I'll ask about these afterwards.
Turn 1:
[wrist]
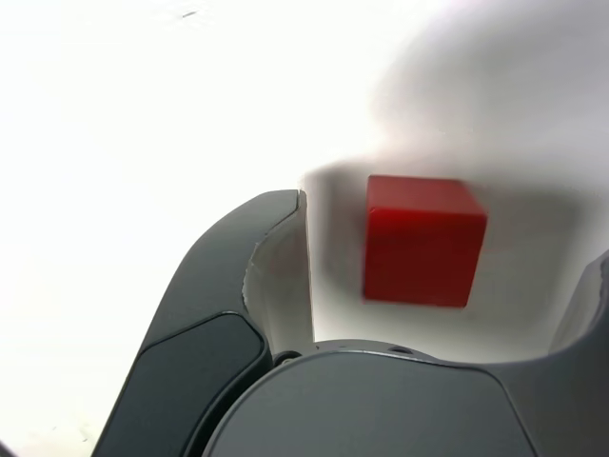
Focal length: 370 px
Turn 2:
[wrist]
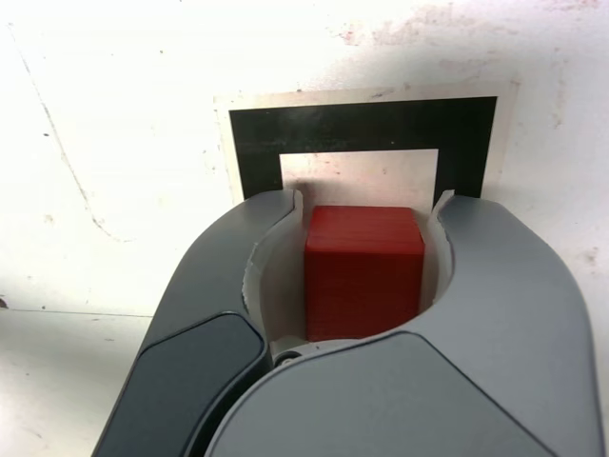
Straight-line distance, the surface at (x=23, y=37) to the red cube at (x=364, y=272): 15.3 centimeters.
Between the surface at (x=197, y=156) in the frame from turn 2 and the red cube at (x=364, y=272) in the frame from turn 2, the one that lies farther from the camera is the surface at (x=197, y=156) in the frame from turn 2.
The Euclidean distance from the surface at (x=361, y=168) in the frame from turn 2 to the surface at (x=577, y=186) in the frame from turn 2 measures 8.1 centimeters.
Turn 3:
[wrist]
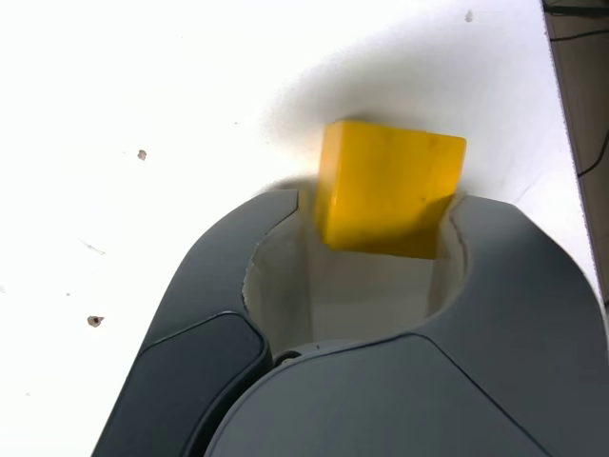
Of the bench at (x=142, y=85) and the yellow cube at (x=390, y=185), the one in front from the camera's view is the yellow cube.
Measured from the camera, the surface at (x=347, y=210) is 11.5 centimeters away.
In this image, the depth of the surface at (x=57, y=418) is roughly 17.0 centimeters.
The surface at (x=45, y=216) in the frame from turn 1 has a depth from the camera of 20.6 centimeters.
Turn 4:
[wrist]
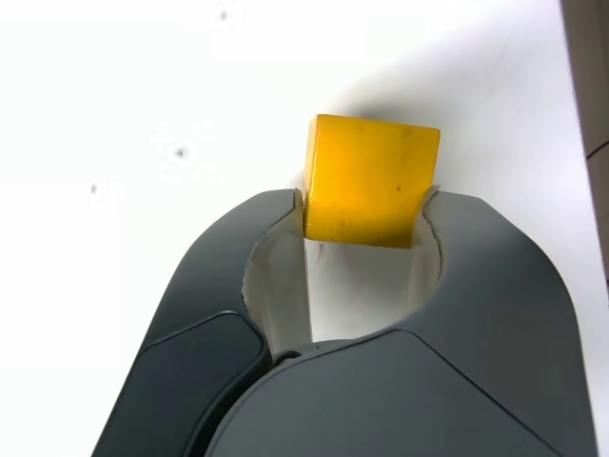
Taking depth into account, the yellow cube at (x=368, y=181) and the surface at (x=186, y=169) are 13.5 centimeters apart.
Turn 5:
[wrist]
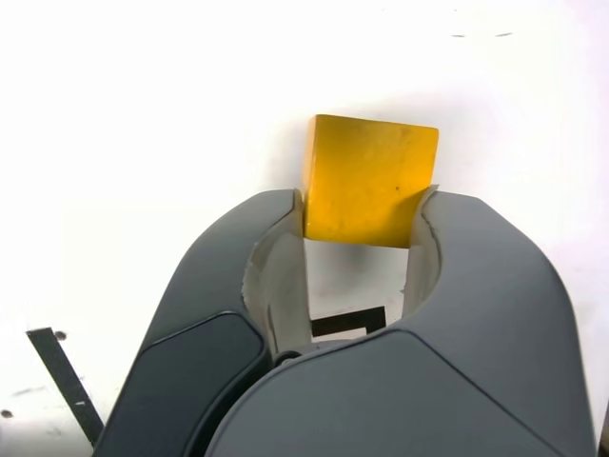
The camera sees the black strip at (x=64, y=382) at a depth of 31.3 centimeters.
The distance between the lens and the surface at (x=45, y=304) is 28.4 centimeters.
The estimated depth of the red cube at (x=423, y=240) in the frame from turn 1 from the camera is 12.6 centimeters.
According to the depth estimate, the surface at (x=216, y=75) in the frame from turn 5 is 23.5 centimeters from the camera.
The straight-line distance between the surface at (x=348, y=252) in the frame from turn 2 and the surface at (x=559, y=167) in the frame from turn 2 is 8.7 centimeters.
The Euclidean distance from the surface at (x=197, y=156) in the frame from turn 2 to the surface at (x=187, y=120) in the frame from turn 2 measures 1.5 centimeters.
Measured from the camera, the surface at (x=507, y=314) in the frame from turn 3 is 6.6 centimeters away.
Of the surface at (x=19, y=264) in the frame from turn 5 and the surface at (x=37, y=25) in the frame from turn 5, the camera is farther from the surface at (x=19, y=264) in the frame from turn 5.
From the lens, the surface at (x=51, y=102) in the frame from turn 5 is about 23.3 centimeters away.
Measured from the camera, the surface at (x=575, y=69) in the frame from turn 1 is 13.5 centimeters away.
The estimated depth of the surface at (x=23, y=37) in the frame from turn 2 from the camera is 13.9 centimeters.
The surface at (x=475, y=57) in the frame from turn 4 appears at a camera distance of 19.9 centimeters.
